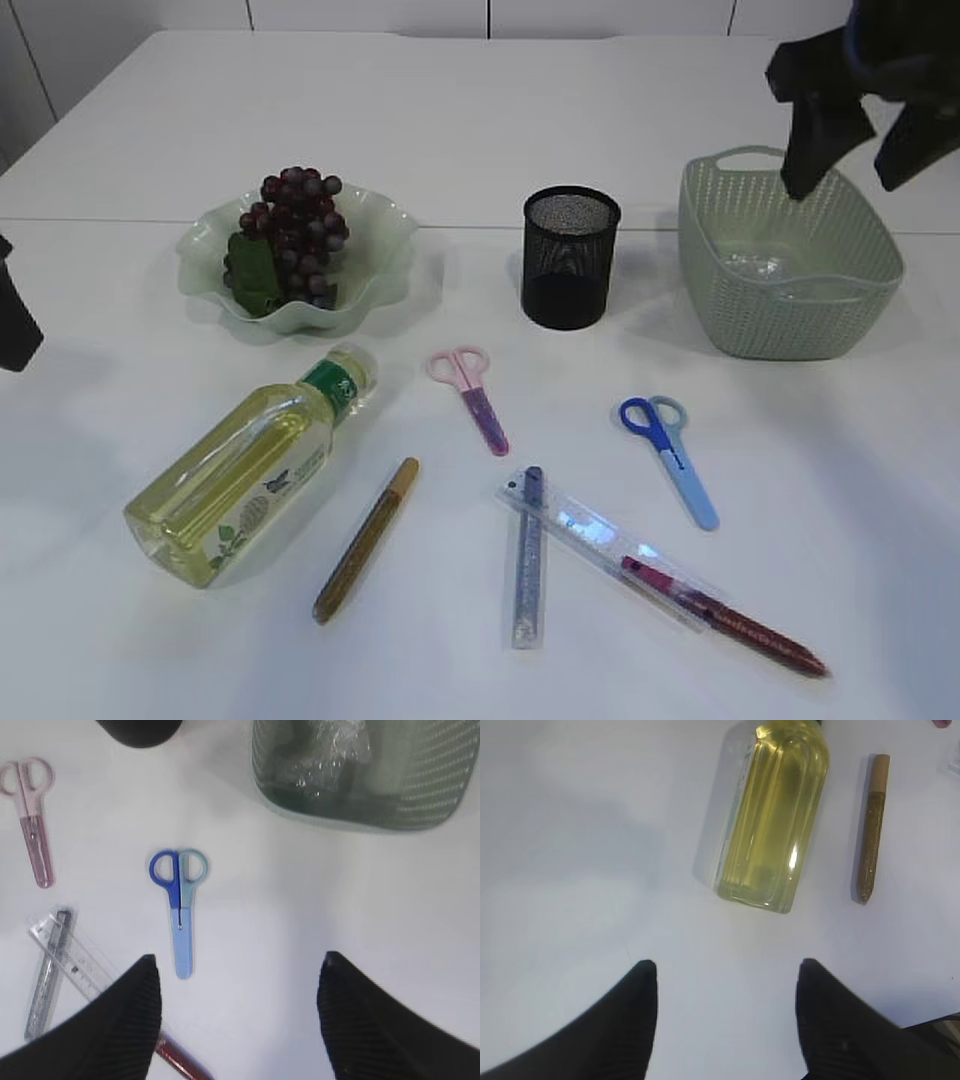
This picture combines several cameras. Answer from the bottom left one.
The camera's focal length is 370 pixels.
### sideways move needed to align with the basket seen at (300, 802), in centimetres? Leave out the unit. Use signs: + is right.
+6.2

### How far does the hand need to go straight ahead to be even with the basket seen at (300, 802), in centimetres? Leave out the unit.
23.8

